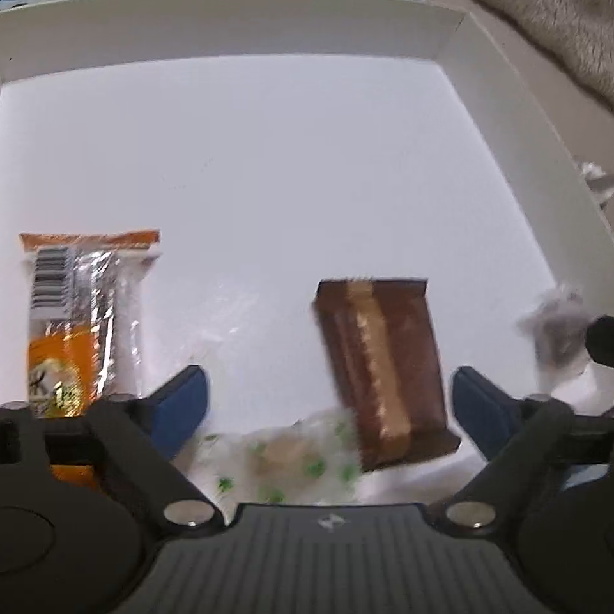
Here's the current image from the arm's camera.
The length of the dark packet is about 3.3 inches.
